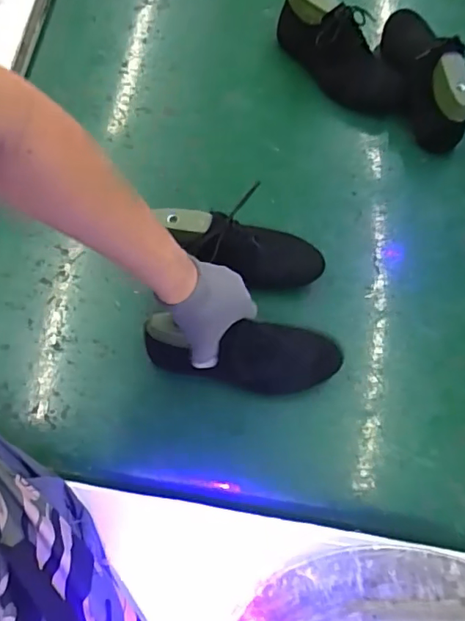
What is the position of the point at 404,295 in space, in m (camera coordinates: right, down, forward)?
(0.231, -0.020, 0.741)

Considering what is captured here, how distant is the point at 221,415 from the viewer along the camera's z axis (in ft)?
2.175

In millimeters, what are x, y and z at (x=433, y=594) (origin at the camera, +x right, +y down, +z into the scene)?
(202, 291, 557)

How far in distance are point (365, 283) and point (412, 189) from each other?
0.586 ft

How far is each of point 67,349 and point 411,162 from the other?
585mm

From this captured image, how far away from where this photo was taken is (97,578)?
0.456m

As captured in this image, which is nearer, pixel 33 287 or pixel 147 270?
pixel 147 270

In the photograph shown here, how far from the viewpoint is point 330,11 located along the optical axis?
31.47 inches

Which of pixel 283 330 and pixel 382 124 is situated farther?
pixel 382 124

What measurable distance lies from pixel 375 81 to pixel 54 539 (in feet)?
2.592

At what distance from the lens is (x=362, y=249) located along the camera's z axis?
759mm

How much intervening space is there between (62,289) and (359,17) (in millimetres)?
605

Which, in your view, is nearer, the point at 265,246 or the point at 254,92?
the point at 265,246

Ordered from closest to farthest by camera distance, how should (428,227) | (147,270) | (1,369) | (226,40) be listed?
(147,270) → (1,369) → (428,227) → (226,40)

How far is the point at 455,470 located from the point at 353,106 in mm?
563

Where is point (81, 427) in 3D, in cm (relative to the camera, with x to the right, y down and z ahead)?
(-19.5, 15.1, 64.7)

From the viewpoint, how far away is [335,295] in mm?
725

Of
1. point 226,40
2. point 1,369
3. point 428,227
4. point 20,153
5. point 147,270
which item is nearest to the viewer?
point 20,153

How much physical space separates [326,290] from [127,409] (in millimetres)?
312

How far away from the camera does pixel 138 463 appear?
0.640 metres

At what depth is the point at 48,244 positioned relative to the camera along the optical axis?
0.727 meters

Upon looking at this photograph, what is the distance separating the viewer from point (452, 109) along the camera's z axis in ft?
2.515

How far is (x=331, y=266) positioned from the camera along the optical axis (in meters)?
0.734
